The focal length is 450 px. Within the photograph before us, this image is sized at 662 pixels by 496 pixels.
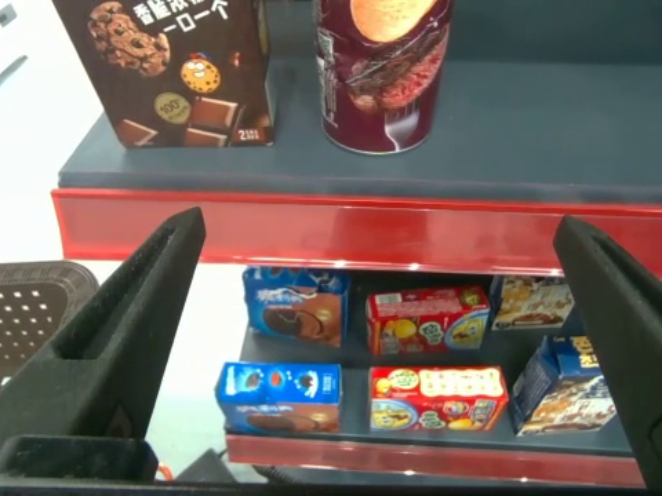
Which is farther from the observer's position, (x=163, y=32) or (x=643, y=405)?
(x=163, y=32)

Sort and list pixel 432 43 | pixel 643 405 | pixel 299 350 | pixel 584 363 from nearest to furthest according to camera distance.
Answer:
pixel 643 405 < pixel 432 43 < pixel 584 363 < pixel 299 350

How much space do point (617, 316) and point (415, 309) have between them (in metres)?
0.465

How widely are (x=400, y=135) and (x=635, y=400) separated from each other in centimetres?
20.9

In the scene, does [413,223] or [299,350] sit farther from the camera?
[299,350]

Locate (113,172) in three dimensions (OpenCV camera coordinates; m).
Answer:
(-0.134, -0.046, 0.280)

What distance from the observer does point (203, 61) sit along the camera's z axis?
254 mm

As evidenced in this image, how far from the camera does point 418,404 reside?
499mm

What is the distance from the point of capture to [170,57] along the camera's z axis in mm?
252

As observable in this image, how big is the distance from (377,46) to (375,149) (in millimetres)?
64

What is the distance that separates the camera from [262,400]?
501 mm

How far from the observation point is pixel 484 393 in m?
0.494

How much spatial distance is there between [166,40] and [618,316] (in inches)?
9.77

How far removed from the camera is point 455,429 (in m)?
0.527

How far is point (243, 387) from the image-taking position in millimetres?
509

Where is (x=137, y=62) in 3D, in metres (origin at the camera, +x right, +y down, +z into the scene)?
(-0.108, -0.104, 0.254)

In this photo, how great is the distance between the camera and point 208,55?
25.1 cm
